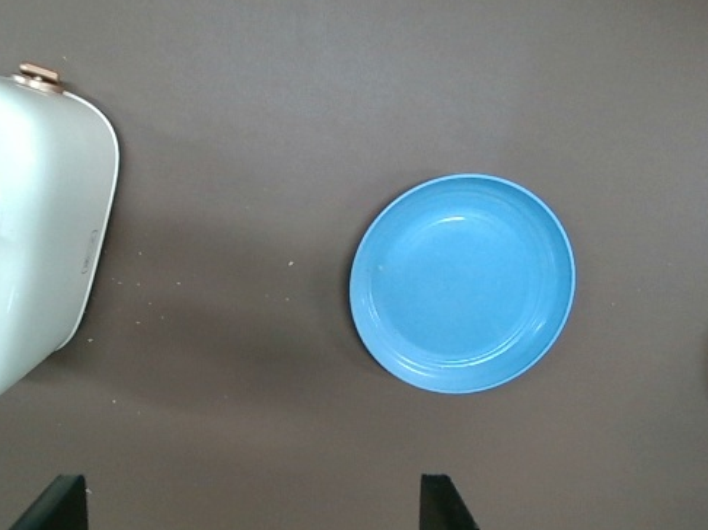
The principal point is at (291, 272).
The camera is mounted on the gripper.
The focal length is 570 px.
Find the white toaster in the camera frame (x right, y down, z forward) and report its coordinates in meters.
[-0.163, -0.077, 0.332]

